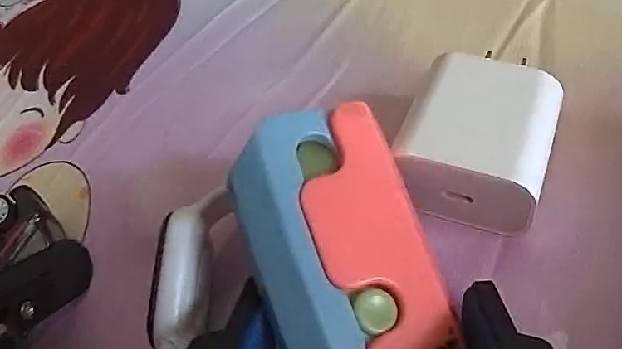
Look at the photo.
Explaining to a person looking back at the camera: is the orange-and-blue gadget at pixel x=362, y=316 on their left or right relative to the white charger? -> Right
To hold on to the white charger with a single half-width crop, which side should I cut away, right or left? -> Left
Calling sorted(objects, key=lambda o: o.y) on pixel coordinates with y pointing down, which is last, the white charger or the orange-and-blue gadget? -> The orange-and-blue gadget
